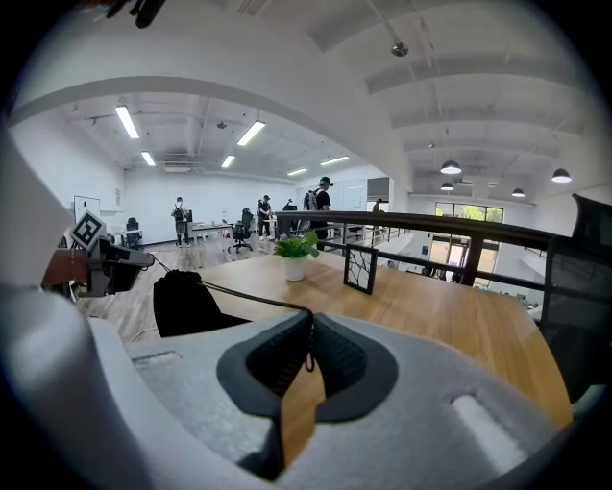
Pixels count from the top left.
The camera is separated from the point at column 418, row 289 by 0.43m.
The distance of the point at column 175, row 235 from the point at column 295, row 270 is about 5.80m.
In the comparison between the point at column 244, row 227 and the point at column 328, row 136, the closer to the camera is the point at column 328, row 136.
